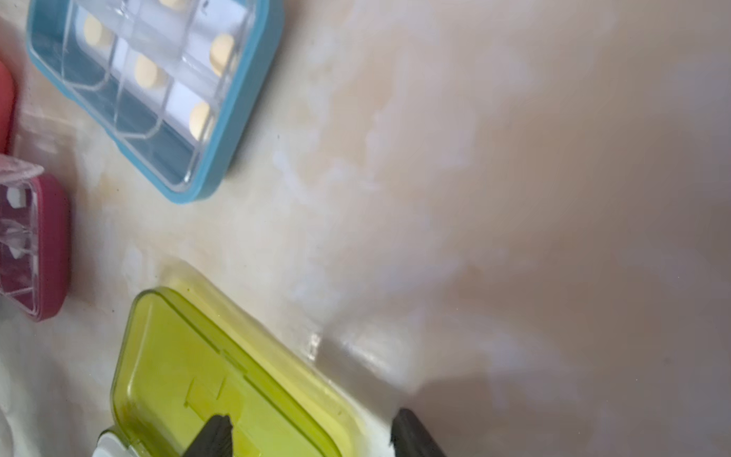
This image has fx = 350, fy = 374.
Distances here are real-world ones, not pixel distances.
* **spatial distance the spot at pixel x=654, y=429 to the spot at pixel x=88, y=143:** 209 millimeters
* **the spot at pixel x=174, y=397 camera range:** 133 millimeters
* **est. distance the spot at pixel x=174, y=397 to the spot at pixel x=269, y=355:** 53 millimeters
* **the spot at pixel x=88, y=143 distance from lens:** 145 millimeters
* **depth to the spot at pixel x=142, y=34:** 116 millimeters
